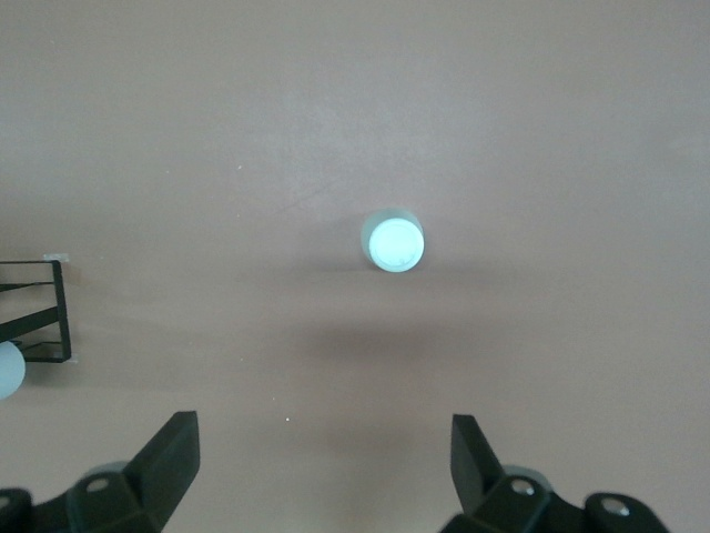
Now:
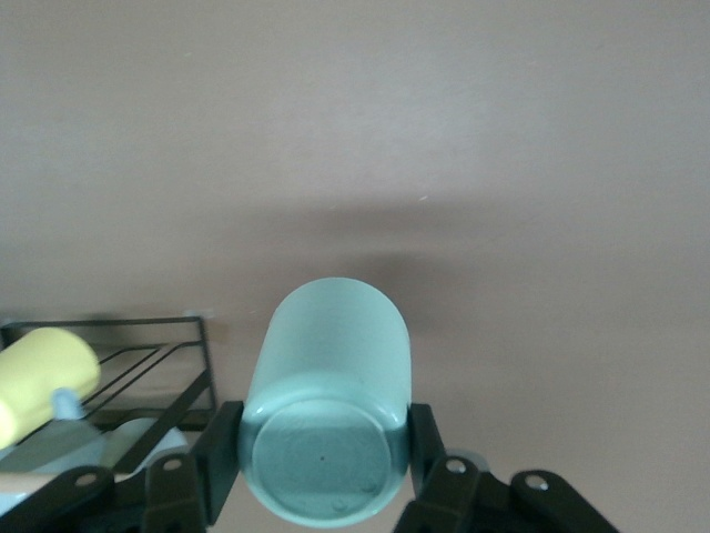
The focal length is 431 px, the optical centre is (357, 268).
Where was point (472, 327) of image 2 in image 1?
[280, 277]
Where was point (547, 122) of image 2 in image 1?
[332, 113]
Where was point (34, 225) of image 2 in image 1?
out of view
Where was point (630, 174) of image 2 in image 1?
[397, 157]
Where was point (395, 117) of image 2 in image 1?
[216, 103]
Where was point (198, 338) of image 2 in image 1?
[52, 279]
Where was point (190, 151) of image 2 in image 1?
[52, 121]
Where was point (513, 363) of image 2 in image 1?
[314, 310]
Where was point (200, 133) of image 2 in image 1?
[61, 107]
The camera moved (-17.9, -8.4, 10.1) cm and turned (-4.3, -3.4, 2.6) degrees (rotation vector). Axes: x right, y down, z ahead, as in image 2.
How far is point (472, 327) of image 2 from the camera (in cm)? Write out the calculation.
In image 1: (280, 277)
Lens distortion: small
Without the rotation = (280, 277) rotated by (4.3, 3.4, -2.6) degrees = (306, 248)
Disparity in x = 306 - 472 = -166 px
Pixels from centre = 306 - 357 = -51 px
Depth = (focal length · move right - pixels from centre · move ahead) / disparity = (431 · (-17.9) - (-51) · 10.1) / (-166) = (-7714.9 - (-515.1)) / (-166) = -7199.8 / (-166) = 43.4 cm
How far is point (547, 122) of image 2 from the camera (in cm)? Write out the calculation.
In image 1: (332, 113)
Lens distortion: small
Without the rotation = (332, 113) rotated by (4.3, 3.4, -2.6) degrees = (349, 77)
Disparity in x = 349 - 547 = -198 px
Pixels from centre = 349 - 357 = -8 px
Depth = (focal length · move right - pixels from centre · move ahead) / disparity = (431 · (-17.9) - (-8) · 10.1) / (-198) = (-7714.9 - (-80.8)) / (-198) = -7634.1 / (-198) = 38.6 cm
